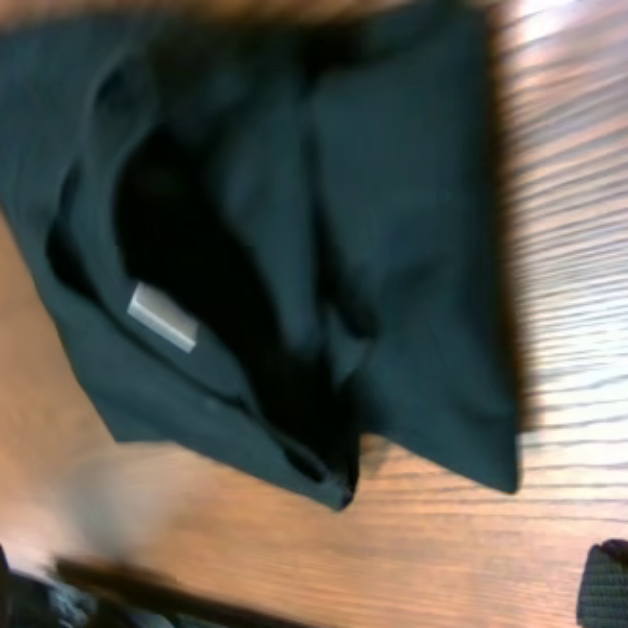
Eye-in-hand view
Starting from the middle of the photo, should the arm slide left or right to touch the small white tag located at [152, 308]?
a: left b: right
a
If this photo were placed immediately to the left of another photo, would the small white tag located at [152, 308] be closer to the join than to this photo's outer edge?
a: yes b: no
b
